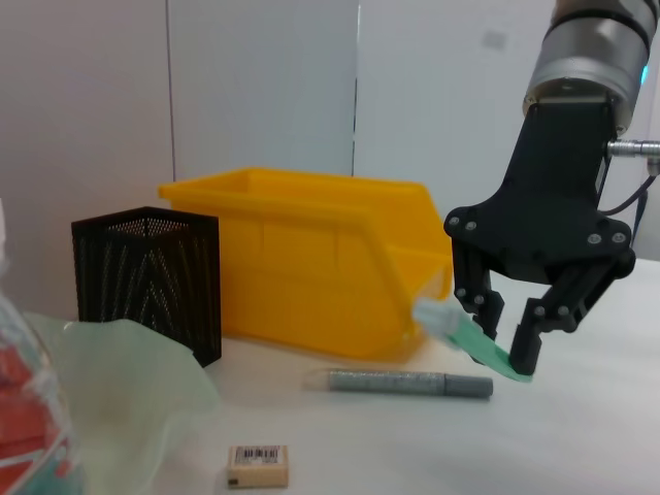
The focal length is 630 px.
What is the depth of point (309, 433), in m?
0.385
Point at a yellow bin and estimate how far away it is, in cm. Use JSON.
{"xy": [328, 257], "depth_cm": 46.3}
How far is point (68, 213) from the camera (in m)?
0.526
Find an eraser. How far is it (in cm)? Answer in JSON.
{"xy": [260, 466], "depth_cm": 33.1}
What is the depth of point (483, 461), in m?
0.362
